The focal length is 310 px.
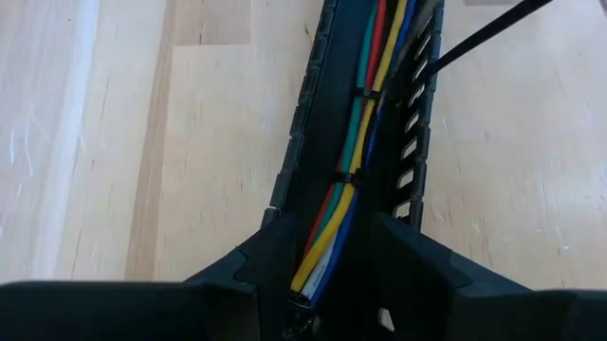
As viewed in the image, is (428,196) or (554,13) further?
(554,13)

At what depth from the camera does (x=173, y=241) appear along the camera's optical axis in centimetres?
14.1

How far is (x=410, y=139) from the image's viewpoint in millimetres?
144

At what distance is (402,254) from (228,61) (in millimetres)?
142

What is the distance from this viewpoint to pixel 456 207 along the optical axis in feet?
0.494

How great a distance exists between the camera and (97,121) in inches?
6.16

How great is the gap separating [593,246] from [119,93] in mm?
251

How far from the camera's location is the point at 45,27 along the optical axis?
0.565 ft

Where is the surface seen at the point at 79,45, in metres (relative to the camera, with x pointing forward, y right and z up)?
(0.170, -0.127, 0.071)

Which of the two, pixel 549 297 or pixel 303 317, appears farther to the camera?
pixel 303 317

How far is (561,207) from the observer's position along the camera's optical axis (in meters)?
0.153

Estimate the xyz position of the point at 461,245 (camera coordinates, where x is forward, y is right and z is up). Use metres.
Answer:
(0.145, 0.074, -0.034)

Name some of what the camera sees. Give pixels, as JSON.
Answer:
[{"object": "cables", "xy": [355, 164]}]

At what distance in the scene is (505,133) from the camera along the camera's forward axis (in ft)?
0.537

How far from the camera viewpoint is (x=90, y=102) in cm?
16.0

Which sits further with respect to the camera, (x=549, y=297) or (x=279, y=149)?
(x=279, y=149)

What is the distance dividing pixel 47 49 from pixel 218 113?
0.104 meters

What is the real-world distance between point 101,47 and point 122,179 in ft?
0.264
